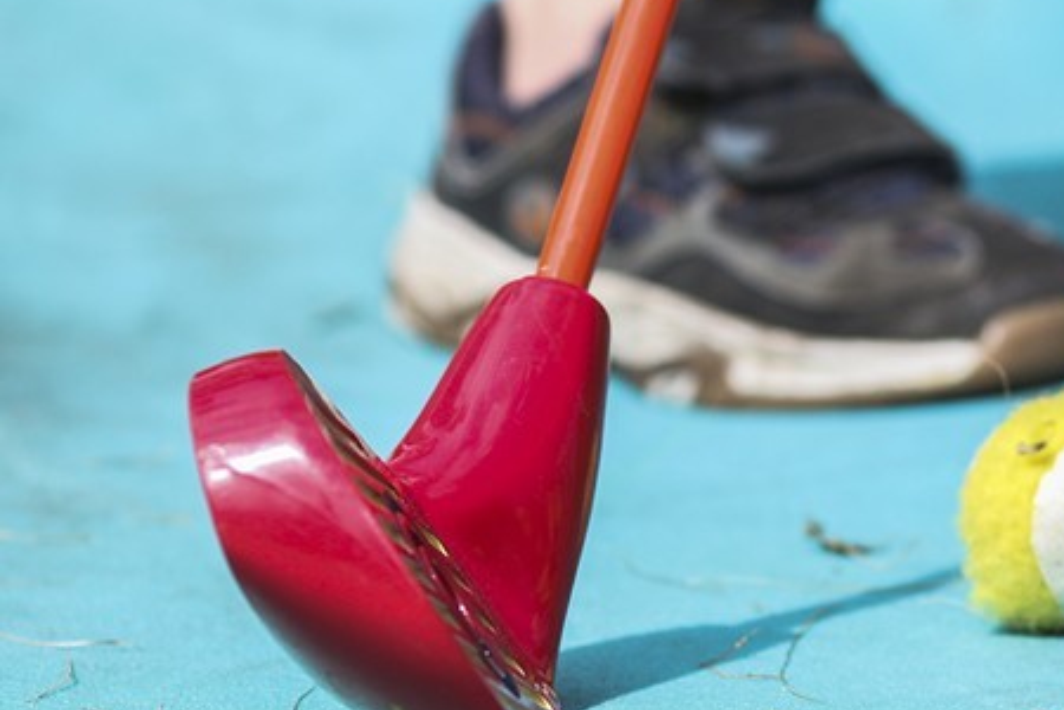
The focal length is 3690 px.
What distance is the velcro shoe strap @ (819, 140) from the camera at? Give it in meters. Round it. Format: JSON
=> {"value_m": 1.00}
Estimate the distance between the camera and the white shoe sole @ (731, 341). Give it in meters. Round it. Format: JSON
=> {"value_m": 1.00}
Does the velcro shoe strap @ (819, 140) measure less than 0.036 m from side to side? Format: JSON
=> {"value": true}
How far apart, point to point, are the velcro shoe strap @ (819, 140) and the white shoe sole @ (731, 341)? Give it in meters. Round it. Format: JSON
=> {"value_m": 0.06}
